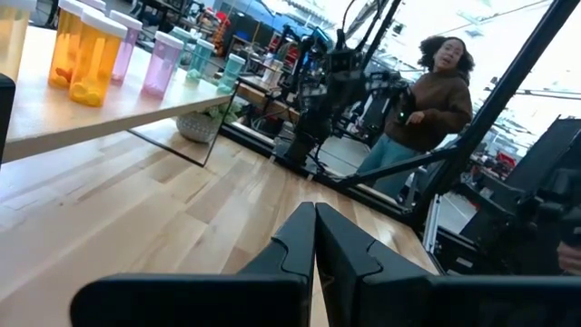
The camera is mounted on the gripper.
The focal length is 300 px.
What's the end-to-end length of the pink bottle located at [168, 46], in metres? Somewhere around 0.058 m.
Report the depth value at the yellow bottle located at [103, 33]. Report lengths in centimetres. That's 19.4 cm.
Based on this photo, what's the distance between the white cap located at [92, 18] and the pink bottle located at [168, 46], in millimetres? Roughly 98 mm in a straight line.
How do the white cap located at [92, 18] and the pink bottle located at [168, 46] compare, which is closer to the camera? It's the white cap.
